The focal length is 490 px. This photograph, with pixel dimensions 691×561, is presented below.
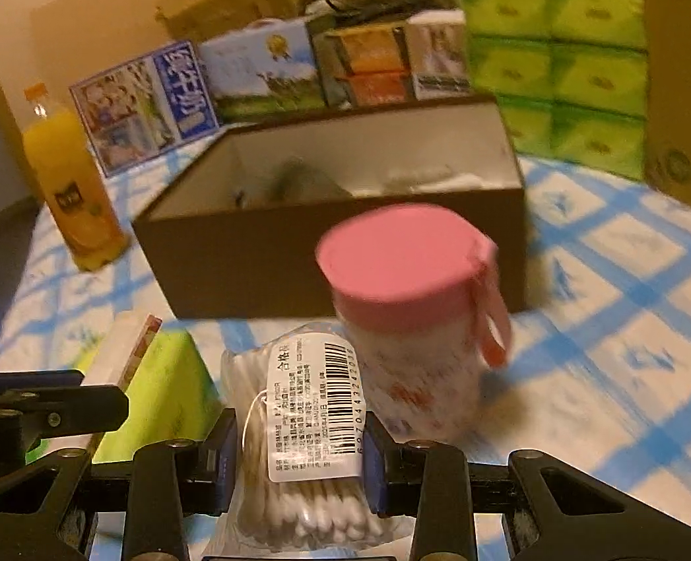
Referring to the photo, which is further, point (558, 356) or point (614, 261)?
point (614, 261)

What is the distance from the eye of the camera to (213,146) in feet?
1.890

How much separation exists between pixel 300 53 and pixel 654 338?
81.6 cm

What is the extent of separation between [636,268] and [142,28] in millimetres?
1712

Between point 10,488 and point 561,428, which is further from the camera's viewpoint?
point 561,428

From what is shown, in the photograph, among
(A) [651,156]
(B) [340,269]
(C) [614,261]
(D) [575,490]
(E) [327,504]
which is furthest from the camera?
(A) [651,156]

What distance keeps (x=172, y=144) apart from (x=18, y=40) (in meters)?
1.056

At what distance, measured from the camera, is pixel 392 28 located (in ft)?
2.560

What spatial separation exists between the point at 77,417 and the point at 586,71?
0.628 metres

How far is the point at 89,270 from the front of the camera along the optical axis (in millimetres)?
630

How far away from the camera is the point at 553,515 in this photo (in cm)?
7.0

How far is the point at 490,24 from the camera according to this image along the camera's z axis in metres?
0.586

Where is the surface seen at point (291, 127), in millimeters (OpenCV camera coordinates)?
(-65, -191, 593)

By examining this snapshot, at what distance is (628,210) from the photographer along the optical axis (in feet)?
1.599

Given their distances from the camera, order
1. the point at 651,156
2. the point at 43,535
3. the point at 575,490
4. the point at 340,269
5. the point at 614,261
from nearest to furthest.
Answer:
the point at 43,535, the point at 575,490, the point at 340,269, the point at 614,261, the point at 651,156

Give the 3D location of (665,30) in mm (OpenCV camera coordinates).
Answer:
(351, -269, 398)

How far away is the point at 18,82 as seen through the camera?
4.702ft

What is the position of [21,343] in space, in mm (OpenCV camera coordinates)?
(-396, 75, 508)

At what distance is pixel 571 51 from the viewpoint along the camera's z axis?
0.525m

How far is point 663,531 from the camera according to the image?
2.40 inches

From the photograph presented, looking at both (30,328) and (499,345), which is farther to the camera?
(30,328)

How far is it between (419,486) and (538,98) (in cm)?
62.4

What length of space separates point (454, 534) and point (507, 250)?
32.1 cm
